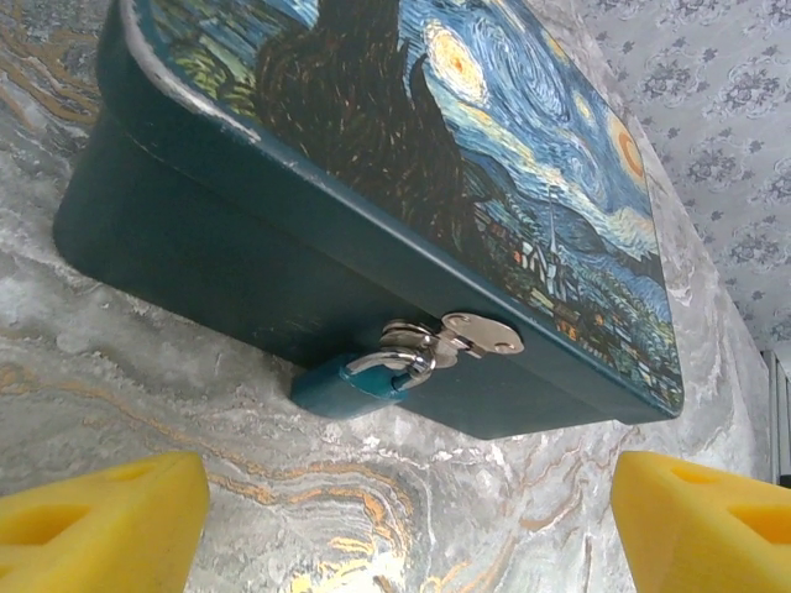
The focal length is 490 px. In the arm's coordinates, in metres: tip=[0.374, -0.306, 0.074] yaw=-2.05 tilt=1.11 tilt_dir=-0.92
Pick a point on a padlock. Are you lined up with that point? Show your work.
Padlock: at (352, 384)
Where the gripper would land if it went straight down: (273, 501)
Offset right in the picture ≈ 0.006 m
Offset up in the picture ≈ 0.028 m
Picture right, in the arm's axes = (cos(yaw), sin(yaw)) = (cos(-2.05), sin(-2.05)) = (-0.461, -0.887)
Picture up, in the arm's axes = (-sin(yaw), cos(yaw)) = (0.887, -0.461)
Move = offset right × picture right + offset up × picture up = 0.006 × (-0.461, -0.887) + 0.028 × (0.887, -0.461) = (0.022, -0.018) m
Goal = tip + move = (0.374, -0.306) + (0.022, -0.018) = (0.396, -0.324) m
Length of the move = √(0.022² + (-0.018)²) = 0.028 m
Lined up (within 0.02 m)? 0.028 ≥ 0.02, so no
